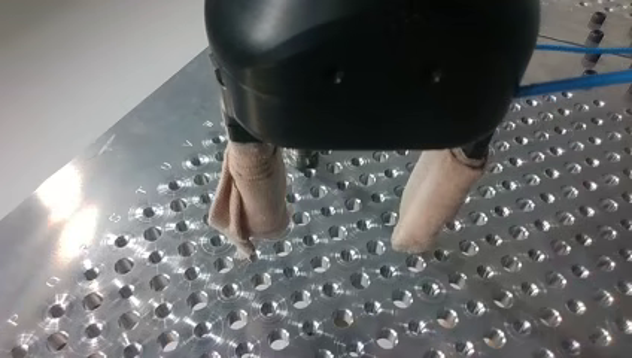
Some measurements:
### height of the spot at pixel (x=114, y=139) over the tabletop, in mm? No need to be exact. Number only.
0

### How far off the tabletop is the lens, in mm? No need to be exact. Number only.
177

